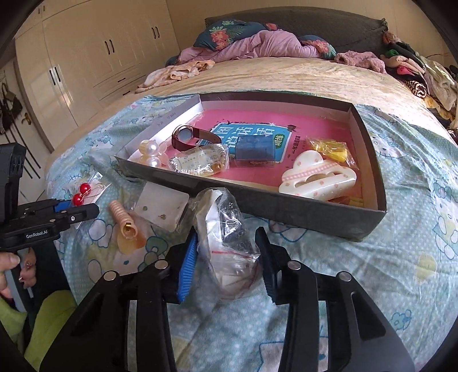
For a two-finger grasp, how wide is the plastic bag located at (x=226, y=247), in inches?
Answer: 1.3 in.
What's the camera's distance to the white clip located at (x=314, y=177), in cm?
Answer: 13.2 cm.
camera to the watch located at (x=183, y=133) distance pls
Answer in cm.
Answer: 23.2 cm.
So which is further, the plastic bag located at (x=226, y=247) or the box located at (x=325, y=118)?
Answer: The box.
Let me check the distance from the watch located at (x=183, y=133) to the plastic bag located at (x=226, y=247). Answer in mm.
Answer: 182 mm.
